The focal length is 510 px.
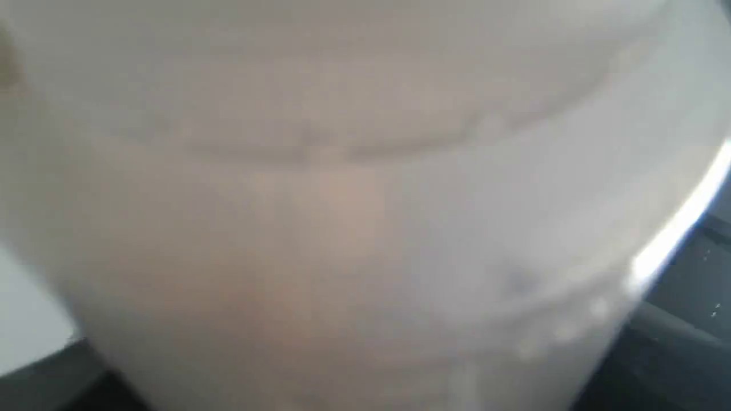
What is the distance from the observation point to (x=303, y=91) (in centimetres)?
23.9

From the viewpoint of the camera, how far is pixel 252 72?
0.24 metres

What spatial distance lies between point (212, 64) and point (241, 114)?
2.9 cm

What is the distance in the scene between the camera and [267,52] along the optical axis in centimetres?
24.3

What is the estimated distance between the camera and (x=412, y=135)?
238mm

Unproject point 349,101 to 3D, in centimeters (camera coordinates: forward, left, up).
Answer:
(24.0, 0.8, 4.3)

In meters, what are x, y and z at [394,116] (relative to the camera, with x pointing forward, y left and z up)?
(0.240, -0.013, 0.036)

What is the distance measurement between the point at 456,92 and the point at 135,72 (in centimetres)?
15.2

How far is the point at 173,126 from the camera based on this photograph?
0.759ft

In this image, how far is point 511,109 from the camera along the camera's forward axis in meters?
0.25

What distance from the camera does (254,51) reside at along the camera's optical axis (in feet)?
0.80

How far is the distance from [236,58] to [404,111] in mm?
83

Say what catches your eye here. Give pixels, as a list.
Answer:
- squeeze bottle [342, 217]

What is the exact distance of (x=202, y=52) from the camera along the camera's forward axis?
0.791ft

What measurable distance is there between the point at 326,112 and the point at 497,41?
0.326 ft
